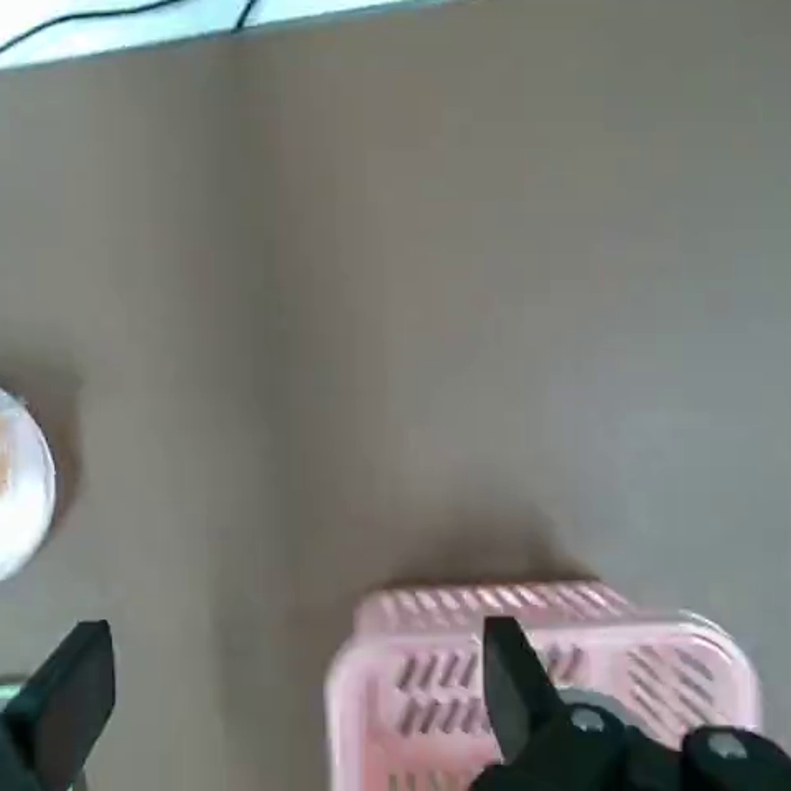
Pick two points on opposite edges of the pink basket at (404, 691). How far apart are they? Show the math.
True span ≈ 28.1 cm
Edges: (326, 693), (756, 676)
Span in pixels = √((756 − 326)² + (693 − 676)²) = 430 px
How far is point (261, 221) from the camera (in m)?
0.541
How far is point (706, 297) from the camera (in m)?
0.543
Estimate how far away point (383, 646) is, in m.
0.410
